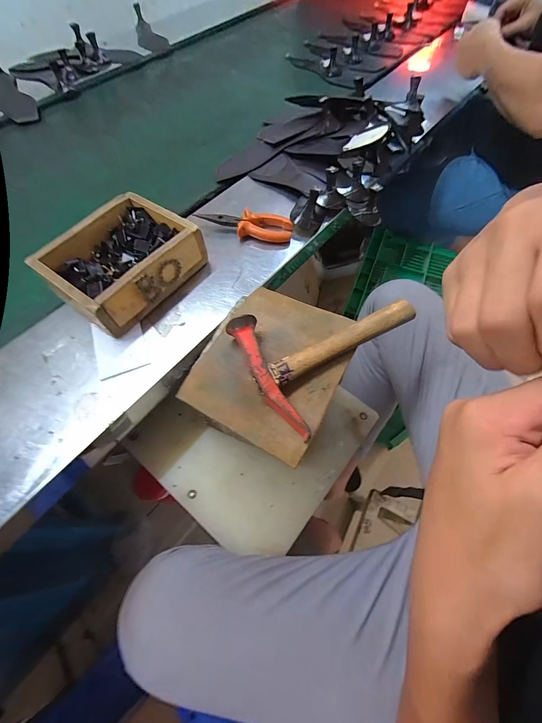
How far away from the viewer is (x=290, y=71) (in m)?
0.802

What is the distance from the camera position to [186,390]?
332 millimetres

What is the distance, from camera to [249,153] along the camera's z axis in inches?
23.71

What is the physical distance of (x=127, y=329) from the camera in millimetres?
411

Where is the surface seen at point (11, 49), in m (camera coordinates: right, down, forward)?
(-1.191, -1.433, 1.422)

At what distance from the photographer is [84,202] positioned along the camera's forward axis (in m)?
0.579

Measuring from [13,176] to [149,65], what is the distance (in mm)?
533

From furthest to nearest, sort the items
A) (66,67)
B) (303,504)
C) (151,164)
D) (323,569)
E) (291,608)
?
(66,67)
(151,164)
(303,504)
(323,569)
(291,608)

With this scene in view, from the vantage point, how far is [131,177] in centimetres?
60.6

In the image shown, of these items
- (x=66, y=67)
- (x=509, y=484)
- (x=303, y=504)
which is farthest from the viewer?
(x=66, y=67)

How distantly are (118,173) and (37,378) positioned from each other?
0.445 meters

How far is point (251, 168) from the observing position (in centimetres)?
57.9

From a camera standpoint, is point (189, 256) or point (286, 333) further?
point (189, 256)

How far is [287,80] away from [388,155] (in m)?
0.382

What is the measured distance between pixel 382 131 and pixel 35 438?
0.633 meters

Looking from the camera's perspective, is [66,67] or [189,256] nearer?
[189,256]

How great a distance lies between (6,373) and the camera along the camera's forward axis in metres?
0.391

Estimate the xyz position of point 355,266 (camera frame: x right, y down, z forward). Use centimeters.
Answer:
(32.0, -36.0, 117.7)

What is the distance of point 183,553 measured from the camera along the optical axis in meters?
0.348

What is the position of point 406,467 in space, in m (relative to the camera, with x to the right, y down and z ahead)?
(0.466, 0.362, 1.063)

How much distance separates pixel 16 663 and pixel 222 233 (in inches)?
45.32

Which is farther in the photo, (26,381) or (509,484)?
(26,381)

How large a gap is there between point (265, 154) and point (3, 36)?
177.6 centimetres
